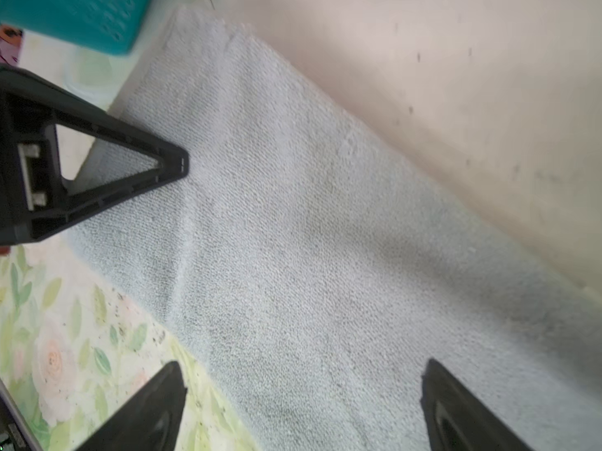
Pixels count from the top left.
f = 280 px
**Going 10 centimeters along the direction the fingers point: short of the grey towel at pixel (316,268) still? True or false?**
False.

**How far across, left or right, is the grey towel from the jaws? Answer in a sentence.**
Relative to the jaws, the side-to-side position of the grey towel is 1.0 centimeters right.

